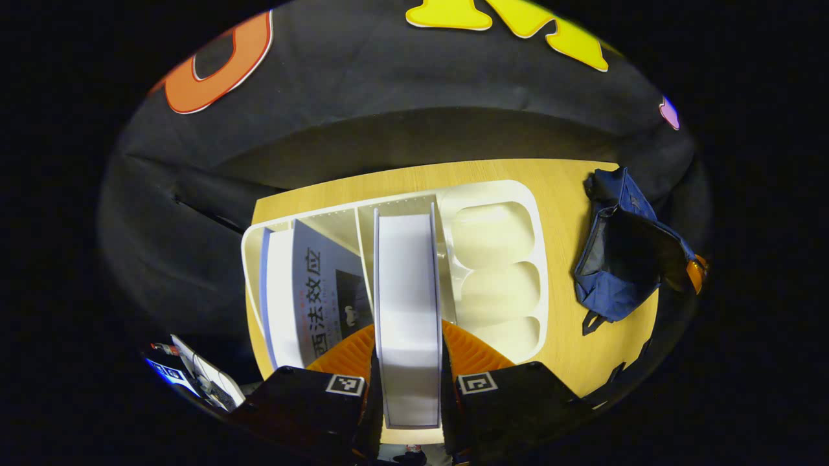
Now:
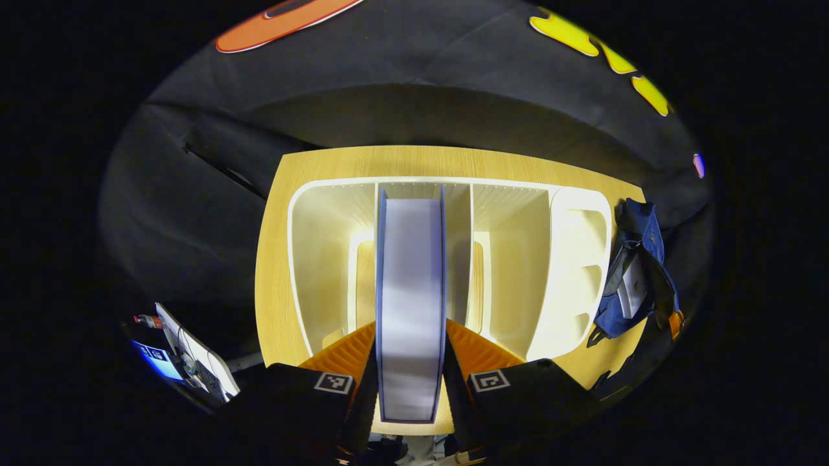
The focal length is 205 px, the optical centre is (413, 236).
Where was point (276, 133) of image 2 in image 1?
[245, 181]
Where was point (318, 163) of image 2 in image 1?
[285, 203]
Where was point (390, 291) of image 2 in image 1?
moved
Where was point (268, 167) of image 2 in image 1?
[247, 211]
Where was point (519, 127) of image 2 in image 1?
[444, 134]
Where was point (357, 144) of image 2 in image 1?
[313, 181]
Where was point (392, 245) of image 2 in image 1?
moved
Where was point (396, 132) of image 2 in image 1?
[338, 165]
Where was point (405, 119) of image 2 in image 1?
[340, 153]
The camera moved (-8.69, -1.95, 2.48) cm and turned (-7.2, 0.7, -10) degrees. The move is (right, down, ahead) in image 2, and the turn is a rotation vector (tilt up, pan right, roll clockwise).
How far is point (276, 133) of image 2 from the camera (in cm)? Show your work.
Same point in image 1: (245, 181)
Lens distortion: too large to triangulate
Depth: about 27.5 cm
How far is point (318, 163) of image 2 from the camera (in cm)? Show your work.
Same point in image 1: (285, 203)
Lens distortion: too large to triangulate
Depth: about 35.5 cm
